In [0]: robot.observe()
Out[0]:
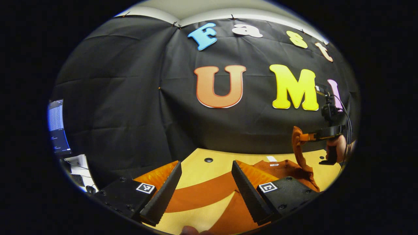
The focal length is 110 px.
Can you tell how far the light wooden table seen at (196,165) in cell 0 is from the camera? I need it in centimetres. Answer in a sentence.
That's 51.7 centimetres.
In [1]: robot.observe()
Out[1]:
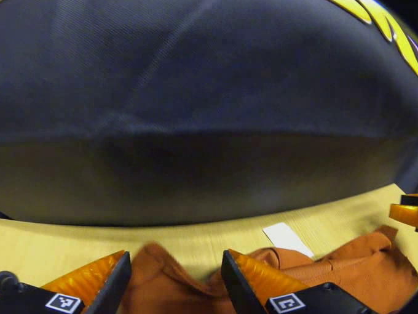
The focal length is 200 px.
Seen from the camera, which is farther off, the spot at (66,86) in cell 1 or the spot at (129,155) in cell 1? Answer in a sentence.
The farther one is the spot at (129,155) in cell 1.
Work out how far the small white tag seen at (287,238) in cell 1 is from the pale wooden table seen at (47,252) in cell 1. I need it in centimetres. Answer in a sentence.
My estimate is 33.0 centimetres.
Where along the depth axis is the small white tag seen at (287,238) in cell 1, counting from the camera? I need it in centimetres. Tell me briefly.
Somewhere near 23.9 centimetres.
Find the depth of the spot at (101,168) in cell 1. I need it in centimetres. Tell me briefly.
Close to 14.2 centimetres.
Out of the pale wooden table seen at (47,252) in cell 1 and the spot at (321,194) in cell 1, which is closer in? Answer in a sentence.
That's the pale wooden table seen at (47,252) in cell 1.
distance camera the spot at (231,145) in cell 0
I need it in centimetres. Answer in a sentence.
The depth is 64.1 centimetres.
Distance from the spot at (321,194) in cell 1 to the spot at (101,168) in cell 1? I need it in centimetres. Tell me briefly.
29.7 centimetres
